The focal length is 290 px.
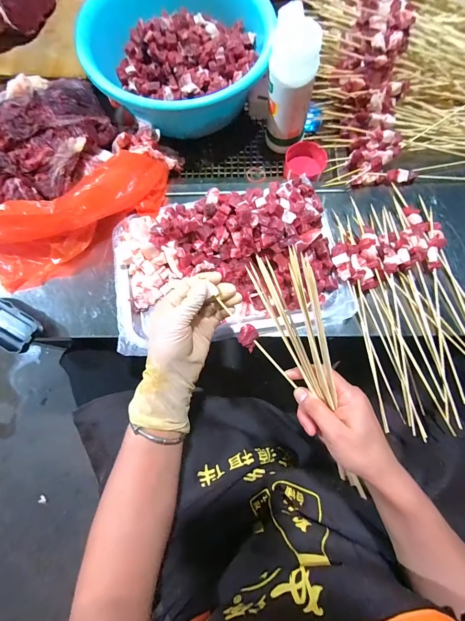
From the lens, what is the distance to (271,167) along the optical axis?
49.7 cm

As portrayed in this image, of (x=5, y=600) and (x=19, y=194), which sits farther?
(x=5, y=600)

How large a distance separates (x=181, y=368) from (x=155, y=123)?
392 mm

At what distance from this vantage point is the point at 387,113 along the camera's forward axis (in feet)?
1.41

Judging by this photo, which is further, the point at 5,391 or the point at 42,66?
the point at 5,391

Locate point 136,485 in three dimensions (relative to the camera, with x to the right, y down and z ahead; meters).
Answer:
(-0.093, 0.170, 0.286)

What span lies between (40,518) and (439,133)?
135.5 cm

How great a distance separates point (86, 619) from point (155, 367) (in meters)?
0.20

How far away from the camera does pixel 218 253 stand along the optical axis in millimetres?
402

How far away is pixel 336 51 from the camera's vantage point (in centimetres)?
44.0

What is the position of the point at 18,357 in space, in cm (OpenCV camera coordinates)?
(-67.9, 14.9, 93.3)

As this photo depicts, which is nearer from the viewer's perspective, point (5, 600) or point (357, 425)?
point (357, 425)

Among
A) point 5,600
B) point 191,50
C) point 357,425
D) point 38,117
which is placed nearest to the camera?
point 357,425

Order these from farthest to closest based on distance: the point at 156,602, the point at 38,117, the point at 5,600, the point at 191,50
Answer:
the point at 5,600
the point at 191,50
the point at 38,117
the point at 156,602

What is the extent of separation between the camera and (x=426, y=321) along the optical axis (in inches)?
15.77

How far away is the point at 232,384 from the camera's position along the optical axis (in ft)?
1.82

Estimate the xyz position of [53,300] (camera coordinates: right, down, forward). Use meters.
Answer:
(-0.259, -0.015, 0.426)

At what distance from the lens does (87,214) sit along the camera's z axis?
0.40 metres

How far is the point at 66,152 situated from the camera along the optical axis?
394 millimetres

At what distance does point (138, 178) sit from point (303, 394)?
1.181 feet

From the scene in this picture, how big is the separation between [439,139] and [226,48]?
36.5 cm

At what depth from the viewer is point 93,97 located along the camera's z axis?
439 mm

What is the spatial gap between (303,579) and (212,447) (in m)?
0.21
